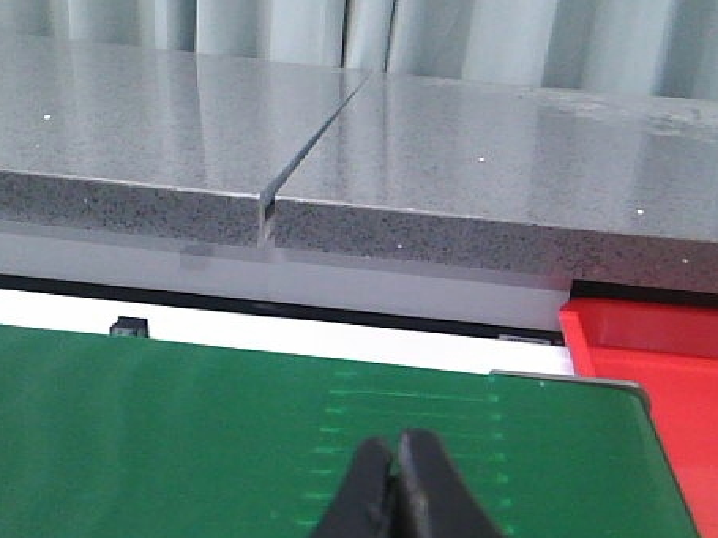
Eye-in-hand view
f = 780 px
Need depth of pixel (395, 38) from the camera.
About 120.8 cm
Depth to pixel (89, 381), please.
About 36.0 cm
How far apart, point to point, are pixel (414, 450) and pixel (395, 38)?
About 116.7 cm
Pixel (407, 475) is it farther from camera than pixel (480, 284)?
Nope
